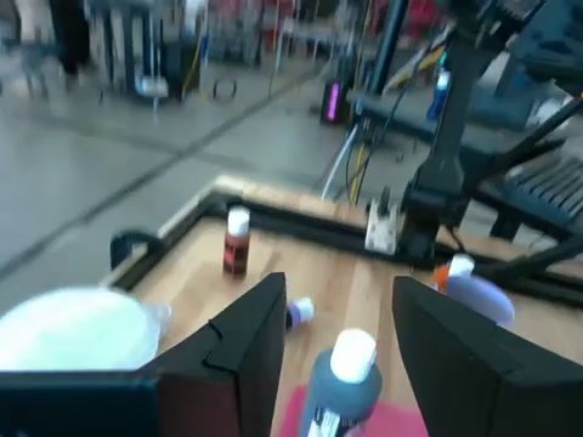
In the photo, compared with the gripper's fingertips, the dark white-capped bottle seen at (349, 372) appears lower.
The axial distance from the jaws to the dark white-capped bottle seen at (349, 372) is 11.0 cm.
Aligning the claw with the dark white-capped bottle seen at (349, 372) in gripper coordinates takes 1.8 cm to the right and 12.3 cm down.
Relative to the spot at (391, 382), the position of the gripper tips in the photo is higher.
